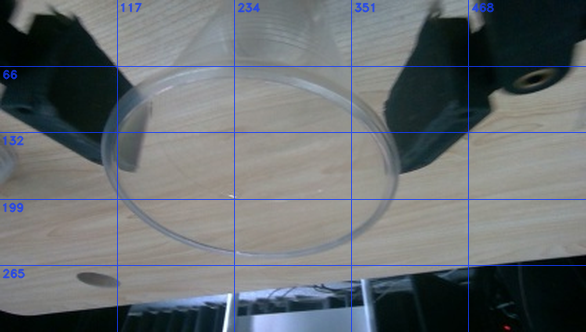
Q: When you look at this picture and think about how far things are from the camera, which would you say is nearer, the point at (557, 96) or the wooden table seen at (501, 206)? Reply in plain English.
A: The nearer one is the point at (557, 96).
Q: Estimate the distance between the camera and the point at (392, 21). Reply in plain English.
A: The camera is 13.3 cm from the point at (392, 21).
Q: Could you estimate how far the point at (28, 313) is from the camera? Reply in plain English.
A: It's roughly 48.2 cm from the lens.
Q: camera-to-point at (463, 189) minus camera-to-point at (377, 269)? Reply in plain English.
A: -10.6 cm, approximately.
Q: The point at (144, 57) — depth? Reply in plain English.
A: 14.8 cm or so.
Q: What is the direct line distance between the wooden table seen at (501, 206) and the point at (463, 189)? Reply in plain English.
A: 4.5 cm
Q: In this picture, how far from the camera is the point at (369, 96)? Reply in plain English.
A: I'd estimate 16.3 cm.
